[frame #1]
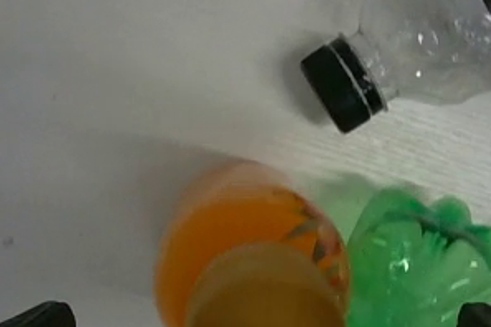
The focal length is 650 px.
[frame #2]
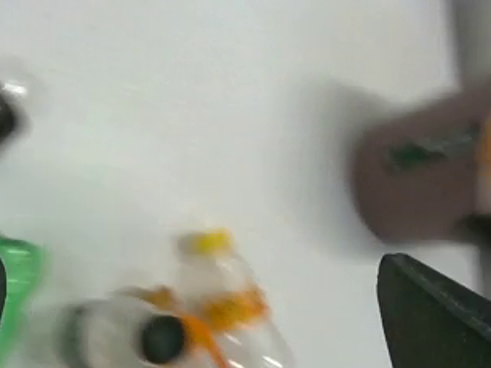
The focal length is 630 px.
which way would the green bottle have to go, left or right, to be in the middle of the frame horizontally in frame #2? right
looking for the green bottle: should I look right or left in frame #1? right
